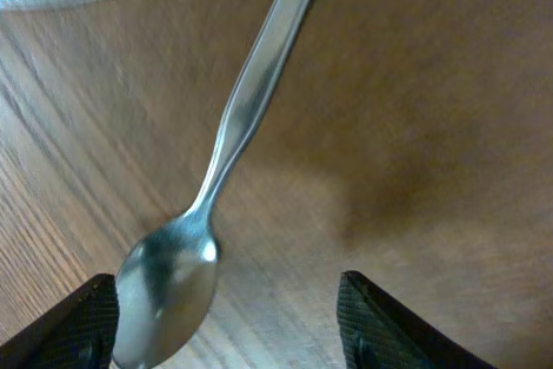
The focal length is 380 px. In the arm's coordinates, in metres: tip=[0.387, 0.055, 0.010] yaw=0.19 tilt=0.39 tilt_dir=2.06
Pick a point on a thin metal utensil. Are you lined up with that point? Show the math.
Thin metal utensil: at (167, 270)
Where the gripper would land: (236, 265)
Error right in the image ≈ -0.020 m
Error up in the image ≈ -0.002 m
Image right, in the arm's axes = (cos(yaw), sin(yaw)) = (cos(0.19), sin(0.19)) = (0.982, 0.189)
Image up, in the arm's axes = (-sin(yaw), cos(yaw)) = (-0.189, 0.982)
Move = error right × image right + error up × image up = -0.020 × (0.982, 0.189) + (-0.002) × (-0.189, 0.982) = (-0.019, -0.006) m
New position = tip + move = (0.387, 0.055) + (-0.019, -0.006) = (0.368, 0.049) m
Length of the move = √((-0.019)² + (-0.006)²) = 0.01992 m
Lined up (within 0.02 m)? 0.01992 < 0.02, so yes
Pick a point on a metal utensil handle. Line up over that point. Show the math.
Metal utensil handle: at (244, 111)
Where the gripper would land: (236, 265)
Error right in the image ≈ 0.003 m
Error up in the image ≈ 0.045 m
Image right, in the arm's axes = (cos(yaw), sin(yaw)) = (cos(0.19), sin(0.19)) = (0.982, 0.189)
Image up, in the arm's axes = (-sin(yaw), cos(yaw)) = (-0.189, 0.982)
Move = error right × image right + error up × image up = 0.003 × (0.982, 0.189) + 0.045 × (-0.189, 0.982) = (-0.006, 0.045) m
New position = tip + move = (0.387, 0.055) + (-0.006, 0.045) = (0.381, 0.100) m
Length of the move = √((-0.006)² + 0.045²) = 0.045 m
Lined up already (within 0.02 m)? 0.045 ≥ 0.02, so no
